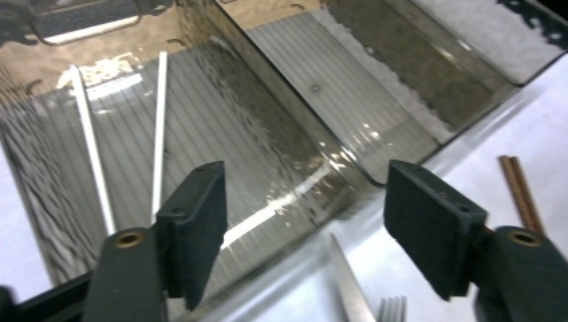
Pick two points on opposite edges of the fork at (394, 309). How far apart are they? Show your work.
Real span ≈ 2.0 cm
Opposite edges: (379, 309), (405, 309)
Apparent span = 405 - 379 = 26 px
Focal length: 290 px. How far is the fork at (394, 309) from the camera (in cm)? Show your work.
Distance = focal length * real span / apparent span = 290 * 2.0 / 26 = 22.3 cm
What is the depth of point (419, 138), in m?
0.303
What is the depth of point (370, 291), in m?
0.225
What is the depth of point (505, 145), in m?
0.322
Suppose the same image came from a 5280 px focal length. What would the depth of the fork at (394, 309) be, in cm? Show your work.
Distance = focal length * real span / apparent span = 5280 * 2.0 / 26 = 406.2 cm
